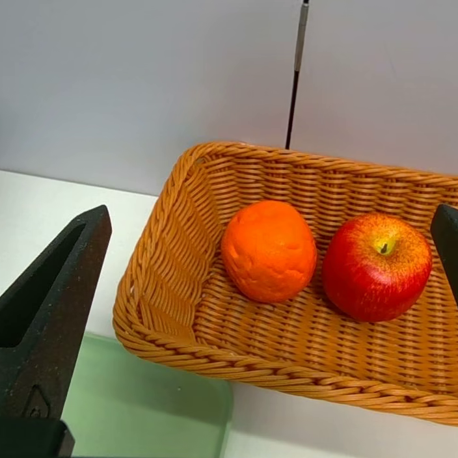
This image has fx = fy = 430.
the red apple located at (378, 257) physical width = 0.07 m
